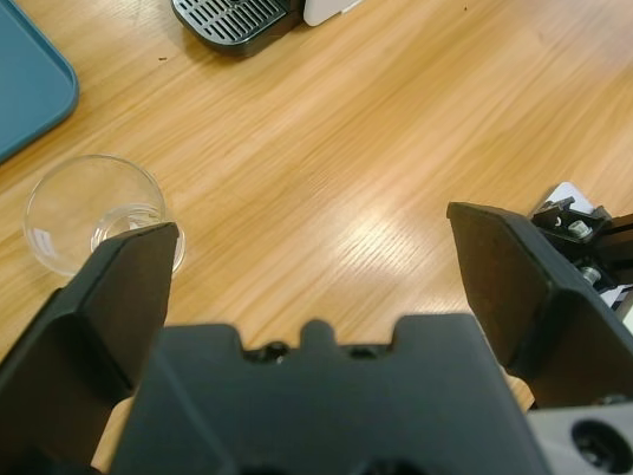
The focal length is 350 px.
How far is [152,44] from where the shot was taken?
31.0 cm

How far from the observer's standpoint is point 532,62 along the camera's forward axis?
38.8cm

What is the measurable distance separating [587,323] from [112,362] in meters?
0.102

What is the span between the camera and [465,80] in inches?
14.39

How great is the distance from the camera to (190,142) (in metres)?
0.297

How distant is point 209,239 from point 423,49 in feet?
0.938

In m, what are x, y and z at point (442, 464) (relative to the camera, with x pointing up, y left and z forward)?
(-0.026, -0.014, 0.039)

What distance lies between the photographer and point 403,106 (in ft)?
1.129

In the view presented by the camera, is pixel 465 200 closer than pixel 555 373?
No

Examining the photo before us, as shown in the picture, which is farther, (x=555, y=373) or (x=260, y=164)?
(x=260, y=164)

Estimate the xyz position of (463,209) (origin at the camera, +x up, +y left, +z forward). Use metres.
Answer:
(0.009, -0.046, 0.112)

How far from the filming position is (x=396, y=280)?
304mm

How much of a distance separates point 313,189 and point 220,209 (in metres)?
0.082

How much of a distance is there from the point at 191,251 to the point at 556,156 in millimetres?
368

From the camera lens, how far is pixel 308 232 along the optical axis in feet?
0.980

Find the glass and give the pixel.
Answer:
[93, 214]

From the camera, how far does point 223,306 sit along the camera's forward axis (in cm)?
27.2

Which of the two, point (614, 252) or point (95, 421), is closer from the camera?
point (95, 421)
